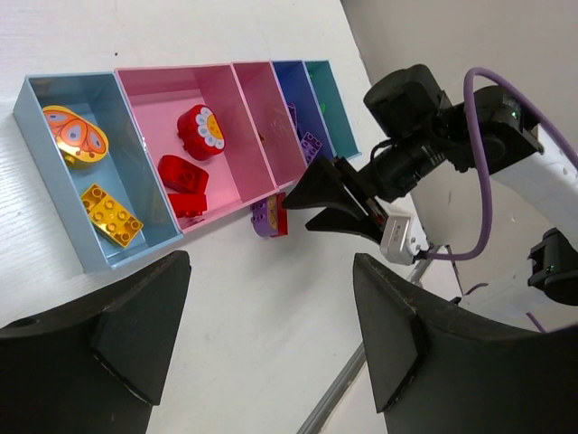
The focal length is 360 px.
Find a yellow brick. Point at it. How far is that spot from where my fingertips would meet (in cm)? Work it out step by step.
Where the fingertips would meet: at (269, 260), depth ≈ 14.9 cm
Yellow brick: at (111, 214), depth ≈ 35.2 cm
Ahead = object depth - fingertip depth = 35.2 - 14.9 = 20.3 cm
Right of the fingertips ≈ -16.5 cm
Down from the fingertips ≈ -2.2 cm
Straight-line distance = √(ahead² + right² + down²) = √(20.3² + (-16.5)² + (-2.2)²) = 26.3 cm
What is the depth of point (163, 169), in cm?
40.4
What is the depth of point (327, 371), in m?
0.570
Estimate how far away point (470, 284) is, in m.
0.993
